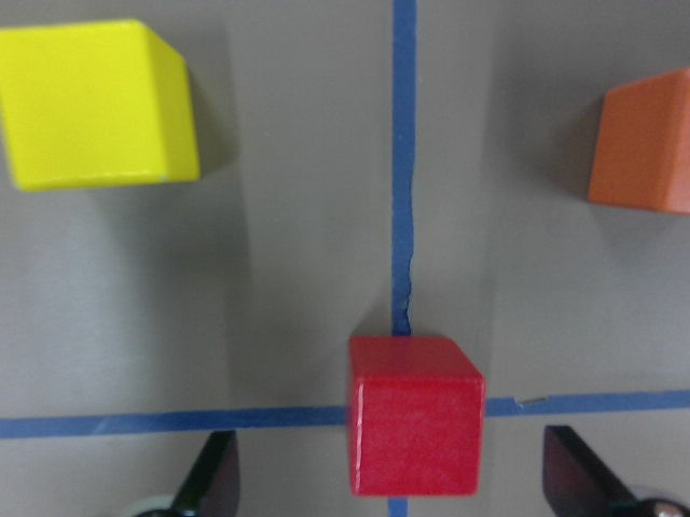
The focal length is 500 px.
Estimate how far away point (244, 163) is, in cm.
21.0
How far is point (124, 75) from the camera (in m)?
0.156
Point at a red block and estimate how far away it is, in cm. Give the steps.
Position in the image: (417, 390)
Edges: (417, 337), (417, 494)
Size in pixels = 494 - 337 = 157 px
True size ≈ 6.3 cm
Depth = focal length * true size / size in pixels = 500 * 6.3 / 157 = 20.1 cm
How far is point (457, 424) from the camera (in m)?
0.185
